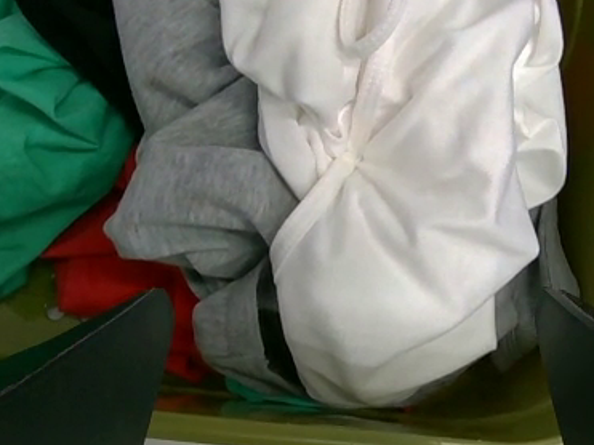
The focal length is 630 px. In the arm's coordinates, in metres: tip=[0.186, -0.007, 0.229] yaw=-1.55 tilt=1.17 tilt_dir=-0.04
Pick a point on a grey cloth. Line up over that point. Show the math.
Grey cloth: at (204, 207)
Spot straight below the gripper: (323, 337)
Error right in the picture: about -0.043 m
Error up in the picture: about 0.044 m
Picture right, in the arm's axes = (cos(yaw), sin(yaw)) = (cos(-1.55), sin(-1.55)) = (0.021, -1.000)
Picture up, in the arm's axes = (-sin(yaw), cos(yaw)) = (1.000, 0.021)
Move = error right * picture right + error up * picture up = -0.043 * (0.021, -1.000) + 0.044 * (1.000, 0.021) = (0.043, 0.044) m
Goal = tip + move = (0.186, -0.007) + (0.043, 0.044) = (0.229, 0.037) m
Length of the move = sqrt(0.043^2 + 0.044^2) = 0.062 m
Lined up already (within 0.02 m)? 0.062 >= 0.02, so no
